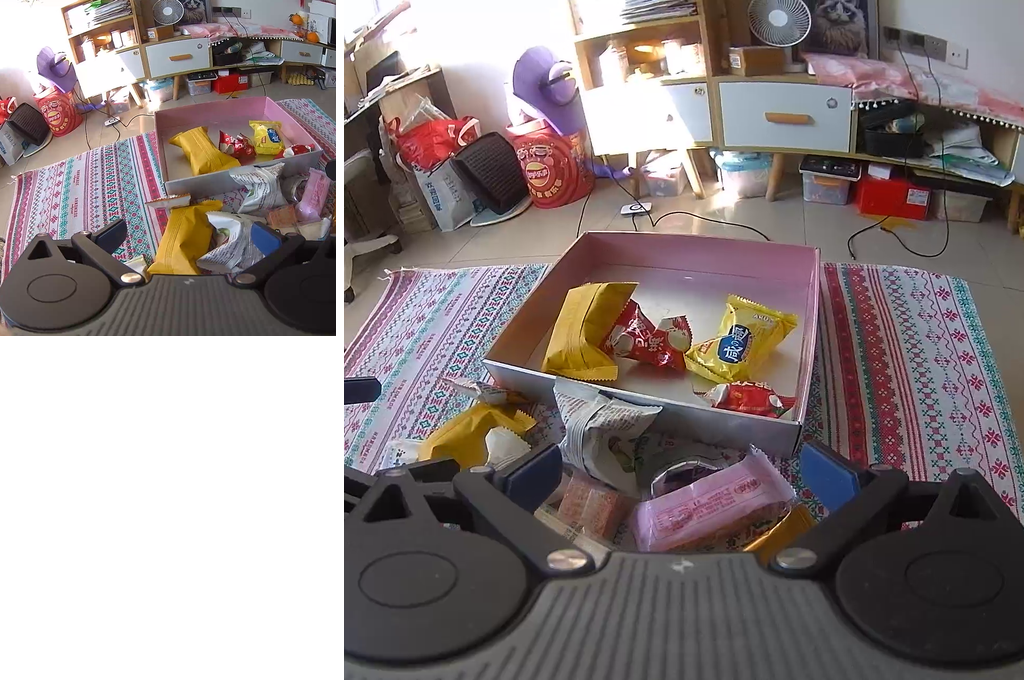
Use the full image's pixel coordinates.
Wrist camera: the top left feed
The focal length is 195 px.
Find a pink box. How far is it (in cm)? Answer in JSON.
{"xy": [210, 113], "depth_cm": 39.6}
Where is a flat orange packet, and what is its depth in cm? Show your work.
Pixel: (169, 200)
Edge pixels: (148, 205), (190, 198)
Apparent size = √((190 − 148)² + (205 − 198)²) = 43 px
Real size ≈ 4.9 cm
Depth = focal length × real size / apparent size = 195 × 4.9 / 43 = 22.2 cm
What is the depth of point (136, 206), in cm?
28.2
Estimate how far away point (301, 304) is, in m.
0.04
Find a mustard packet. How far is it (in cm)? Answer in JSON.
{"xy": [183, 241], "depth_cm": 19.1}
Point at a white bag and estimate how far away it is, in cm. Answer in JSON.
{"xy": [234, 249], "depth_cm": 18.1}
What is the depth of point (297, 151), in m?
0.27
